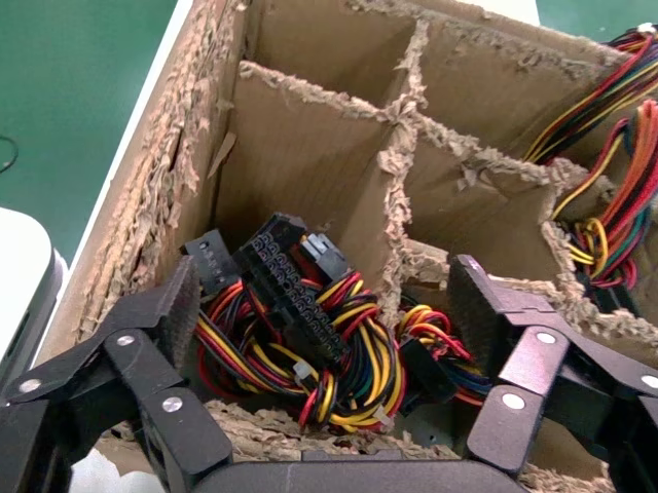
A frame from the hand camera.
| the spot at [541, 157] camera range | 33 cm |
| the spot at [480, 306] camera range | 13 cm |
| the spot at [632, 424] camera range | 9 cm |
| the spot at [60, 413] camera range | 9 cm |
| the spot at [368, 23] camera range | 27 cm |
| the spot at [296, 83] camera range | 23 cm |
